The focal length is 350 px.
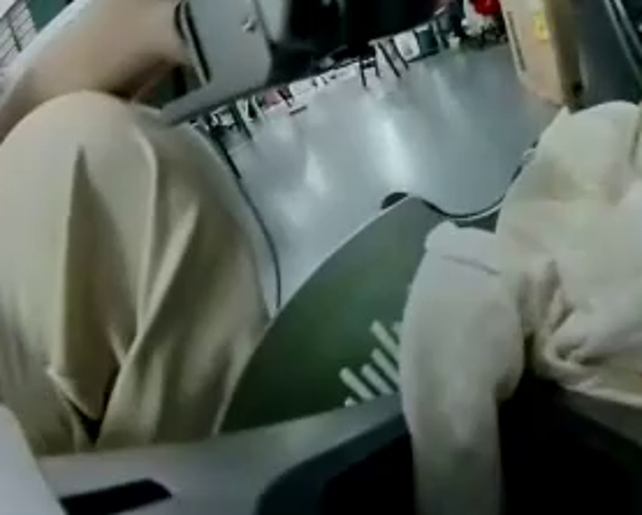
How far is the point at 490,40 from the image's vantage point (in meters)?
2.487

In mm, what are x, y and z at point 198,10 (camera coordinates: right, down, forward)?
(-56, -92, 128)

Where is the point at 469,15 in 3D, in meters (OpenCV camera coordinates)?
(1.115, -2.131, 2.442)

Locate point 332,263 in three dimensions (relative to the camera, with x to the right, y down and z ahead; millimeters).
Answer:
(7, 4, 237)

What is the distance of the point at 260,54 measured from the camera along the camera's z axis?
0.422ft

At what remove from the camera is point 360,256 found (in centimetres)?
24.2

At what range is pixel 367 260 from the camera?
0.243 m

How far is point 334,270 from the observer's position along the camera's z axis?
237 millimetres

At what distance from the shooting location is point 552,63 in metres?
0.836

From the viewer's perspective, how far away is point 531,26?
0.864 meters

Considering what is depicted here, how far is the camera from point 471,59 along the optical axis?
2.331 m

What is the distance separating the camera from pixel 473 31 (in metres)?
2.517
